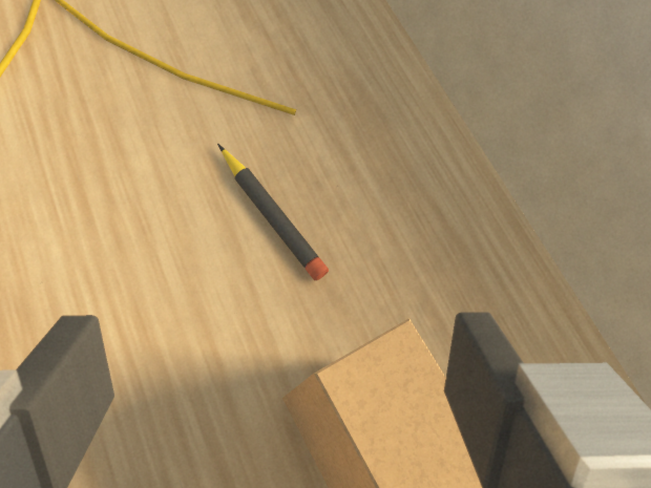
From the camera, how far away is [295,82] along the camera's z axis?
1.043ft

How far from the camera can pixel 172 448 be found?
0.218 m

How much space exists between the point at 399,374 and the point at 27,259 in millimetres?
197

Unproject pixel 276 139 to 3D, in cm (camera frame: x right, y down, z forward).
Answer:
(-3.1, -6.7, 29.7)

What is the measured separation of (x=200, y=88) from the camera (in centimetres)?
30.0

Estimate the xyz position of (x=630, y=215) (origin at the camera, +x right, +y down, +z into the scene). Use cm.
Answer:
(39.6, -3.7, 61.1)

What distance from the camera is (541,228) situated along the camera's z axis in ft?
2.473

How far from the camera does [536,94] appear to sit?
67.9 cm

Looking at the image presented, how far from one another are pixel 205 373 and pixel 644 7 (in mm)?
594

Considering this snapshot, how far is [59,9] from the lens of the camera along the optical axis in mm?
302

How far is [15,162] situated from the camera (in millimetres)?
257

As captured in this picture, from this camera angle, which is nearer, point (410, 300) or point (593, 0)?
point (410, 300)

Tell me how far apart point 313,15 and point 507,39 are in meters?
0.462

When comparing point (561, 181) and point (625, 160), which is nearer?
point (625, 160)

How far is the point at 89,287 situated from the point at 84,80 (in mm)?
134

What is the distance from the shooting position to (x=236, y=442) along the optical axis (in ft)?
0.737

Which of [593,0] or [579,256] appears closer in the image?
[593,0]

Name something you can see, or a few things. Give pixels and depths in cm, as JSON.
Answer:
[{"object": "box", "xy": [383, 422], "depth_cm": 15.2}, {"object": "pen", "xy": [276, 217], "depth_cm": 26.4}]
